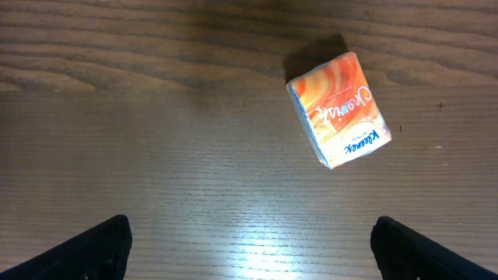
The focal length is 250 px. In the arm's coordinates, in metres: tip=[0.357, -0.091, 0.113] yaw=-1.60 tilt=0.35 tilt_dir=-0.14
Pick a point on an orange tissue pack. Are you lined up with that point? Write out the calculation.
Orange tissue pack: at (341, 119)
Where the gripper would land: (244, 165)
Gap right in the image: about 0.069 m
Gap up in the image: about 0.041 m
Image right, in the arm's axes = (cos(yaw), sin(yaw)) = (cos(-1.60), sin(-1.60)) = (-0.029, -1.000)
Image up, in the arm's axes = (-sin(yaw), cos(yaw)) = (1.000, -0.029)
Move = gap right * image right + gap up * image up = 0.069 * (-0.029, -1.000) + 0.041 * (1.000, -0.029) = (0.039, -0.070) m
Target = tip + move = (0.357, -0.091) + (0.039, -0.070) = (0.396, -0.161) m
Distance to move = sqrt(0.039^2 + (-0.070)^2) = 0.080 m
Lined up (within 0.02 m)? 0.080 >= 0.02, so no
